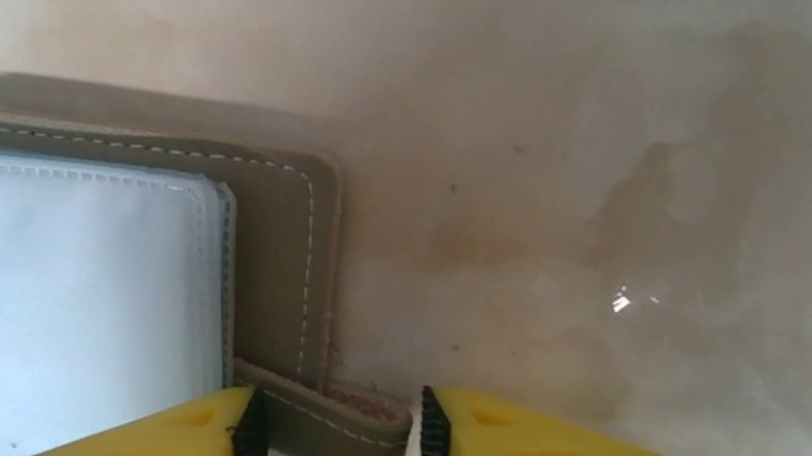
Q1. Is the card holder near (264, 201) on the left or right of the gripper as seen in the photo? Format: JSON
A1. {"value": "left"}

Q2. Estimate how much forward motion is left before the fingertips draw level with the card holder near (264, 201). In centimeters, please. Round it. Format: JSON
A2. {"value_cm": 1}

